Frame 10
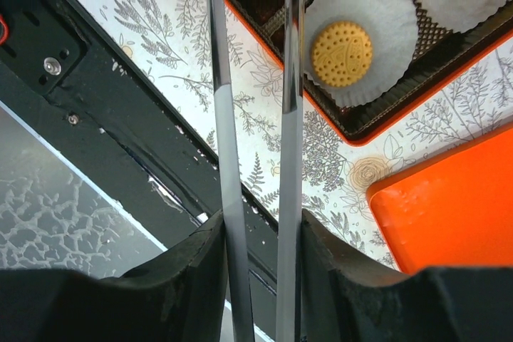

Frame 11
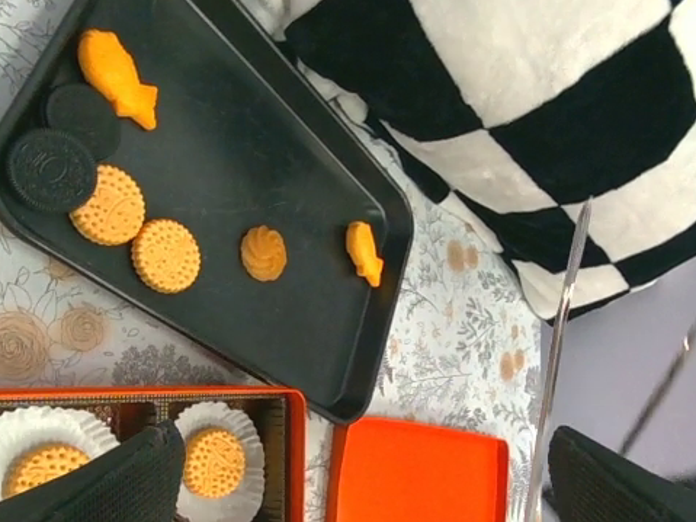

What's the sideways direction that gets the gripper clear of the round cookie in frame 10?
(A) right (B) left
(B) left

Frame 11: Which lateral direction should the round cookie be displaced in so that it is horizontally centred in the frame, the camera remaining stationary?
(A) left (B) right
(B) right

